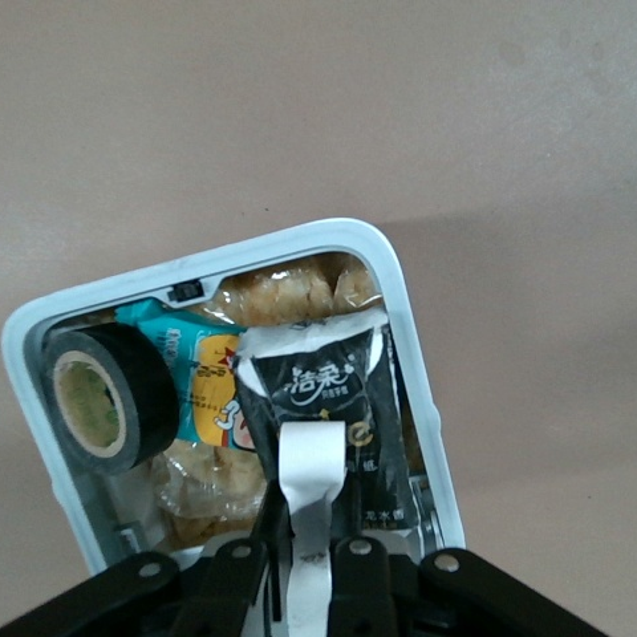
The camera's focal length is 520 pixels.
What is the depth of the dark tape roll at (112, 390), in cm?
18.4
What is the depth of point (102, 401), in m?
0.19
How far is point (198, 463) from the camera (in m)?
0.20
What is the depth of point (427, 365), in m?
0.29
